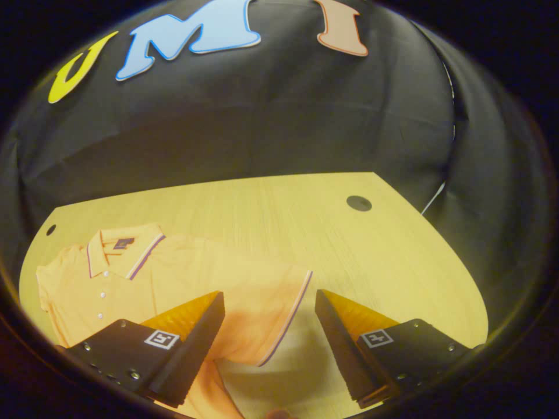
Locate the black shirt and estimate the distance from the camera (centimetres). This photo doesn't show any black shirt.
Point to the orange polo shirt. (176, 273)
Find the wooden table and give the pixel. (351, 250)
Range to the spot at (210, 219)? 29.4cm
